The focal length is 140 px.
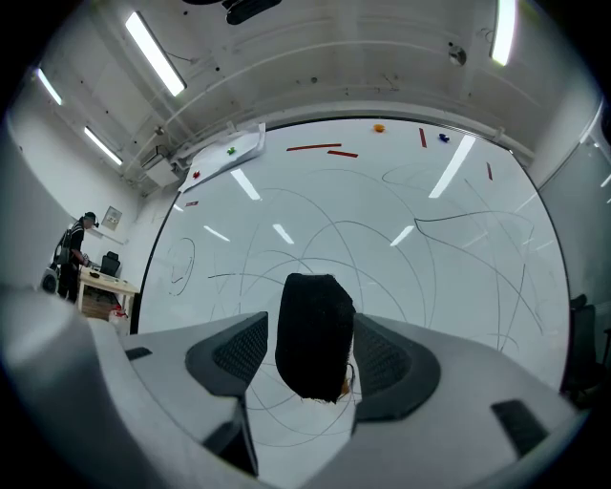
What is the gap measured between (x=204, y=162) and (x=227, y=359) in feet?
1.967

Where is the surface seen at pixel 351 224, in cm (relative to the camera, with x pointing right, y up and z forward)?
(6.5, 2.6, 20.3)

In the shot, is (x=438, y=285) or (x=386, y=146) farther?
(x=386, y=146)

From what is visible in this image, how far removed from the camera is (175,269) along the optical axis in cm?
25.1

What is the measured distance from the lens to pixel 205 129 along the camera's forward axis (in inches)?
68.33

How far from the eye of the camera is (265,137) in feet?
1.242

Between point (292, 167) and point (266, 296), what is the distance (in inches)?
9.95

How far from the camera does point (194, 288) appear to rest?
220mm

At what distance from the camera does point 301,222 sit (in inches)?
8.80

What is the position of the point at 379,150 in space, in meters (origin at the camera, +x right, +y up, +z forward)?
(0.154, 0.195, 0.255)

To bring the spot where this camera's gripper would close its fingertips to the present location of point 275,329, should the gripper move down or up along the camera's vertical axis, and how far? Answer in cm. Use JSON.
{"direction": "down", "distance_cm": 6.0}

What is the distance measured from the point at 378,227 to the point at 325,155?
198 mm

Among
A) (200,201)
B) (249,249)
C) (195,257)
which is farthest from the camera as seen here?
(200,201)

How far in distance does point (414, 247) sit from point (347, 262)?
9.7cm

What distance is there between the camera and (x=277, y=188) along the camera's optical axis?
267mm

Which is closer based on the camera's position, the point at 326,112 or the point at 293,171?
the point at 293,171

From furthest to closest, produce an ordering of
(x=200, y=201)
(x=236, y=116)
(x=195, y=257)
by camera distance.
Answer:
1. (x=236, y=116)
2. (x=200, y=201)
3. (x=195, y=257)

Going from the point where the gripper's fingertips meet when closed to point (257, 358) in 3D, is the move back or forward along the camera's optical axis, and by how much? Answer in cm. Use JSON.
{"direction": "back", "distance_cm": 3.2}

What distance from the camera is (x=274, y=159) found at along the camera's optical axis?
12.29 inches

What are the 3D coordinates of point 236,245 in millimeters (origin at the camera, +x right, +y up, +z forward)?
(-121, -6, 234)

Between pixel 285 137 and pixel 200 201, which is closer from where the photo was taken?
pixel 200 201

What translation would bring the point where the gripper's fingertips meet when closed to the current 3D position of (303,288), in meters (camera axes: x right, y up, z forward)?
(0.003, 0.006, 0.037)

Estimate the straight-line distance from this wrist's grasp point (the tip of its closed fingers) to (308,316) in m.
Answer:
0.036

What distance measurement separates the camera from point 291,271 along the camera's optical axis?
195mm

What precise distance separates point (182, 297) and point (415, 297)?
0.384 m

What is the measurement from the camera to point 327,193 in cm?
23.5

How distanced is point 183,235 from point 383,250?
41.3 cm
